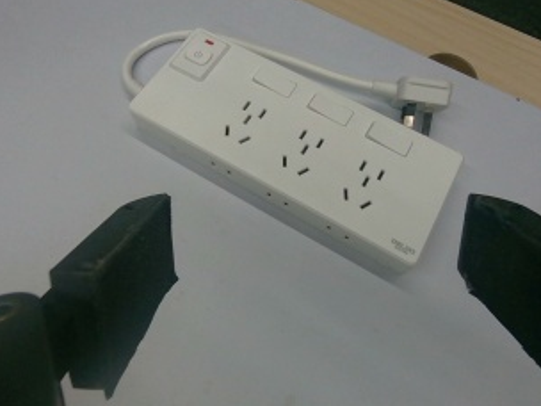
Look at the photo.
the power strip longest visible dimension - 21.0 centimetres
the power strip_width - 8.8 centimetres
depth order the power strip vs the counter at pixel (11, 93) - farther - the counter
